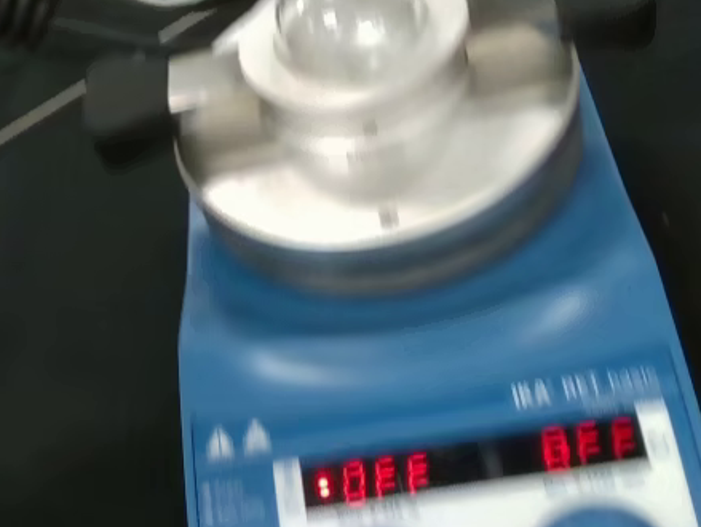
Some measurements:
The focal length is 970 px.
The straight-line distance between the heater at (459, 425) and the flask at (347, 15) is 13.3 cm.
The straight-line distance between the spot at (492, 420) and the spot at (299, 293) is 7.9 cm.
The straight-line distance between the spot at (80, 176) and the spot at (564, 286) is 26.5 cm.
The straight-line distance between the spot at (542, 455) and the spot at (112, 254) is 23.2 cm.
